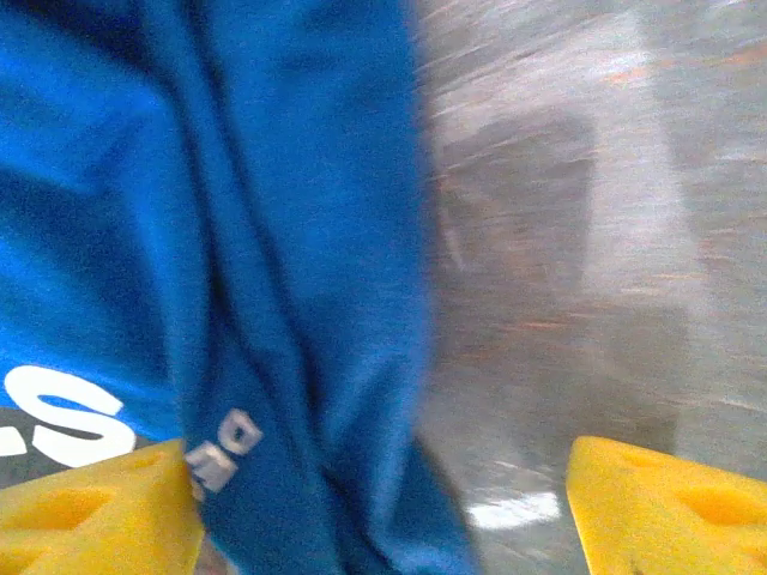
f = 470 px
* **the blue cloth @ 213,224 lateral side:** left
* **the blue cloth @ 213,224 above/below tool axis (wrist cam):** up by 46 millimeters
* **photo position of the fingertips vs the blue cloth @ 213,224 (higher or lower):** lower
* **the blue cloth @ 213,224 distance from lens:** 83 millimeters
